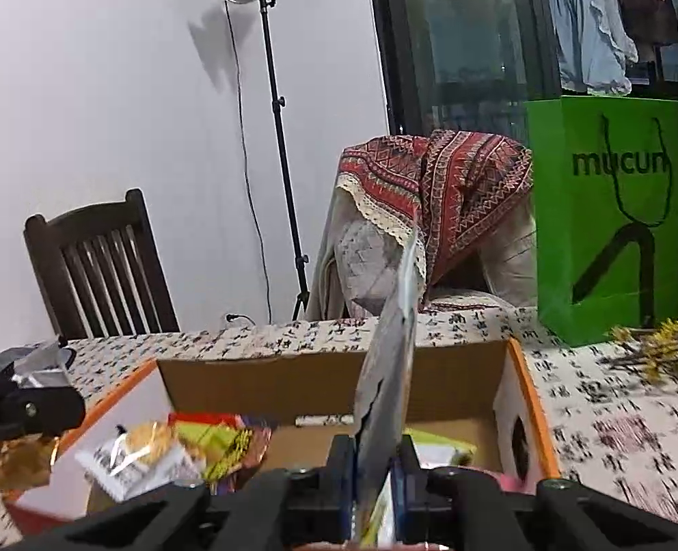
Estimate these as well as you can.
(1) Report the depth value at point (213, 24). [cm]
Solution: around 160.1 cm
(2) Report the depth value at point (514, 184). [cm]
Solution: around 109.5 cm
(3) Report the depth value at point (547, 327). [cm]
Solution: around 58.2 cm
(4) Report the depth value at point (478, 91). [cm]
Solution: around 212.1 cm
(5) Report the depth value at point (347, 107). [cm]
Solution: around 182.3 cm
(6) Report the depth value at point (40, 11). [cm]
Solution: around 87.8 cm
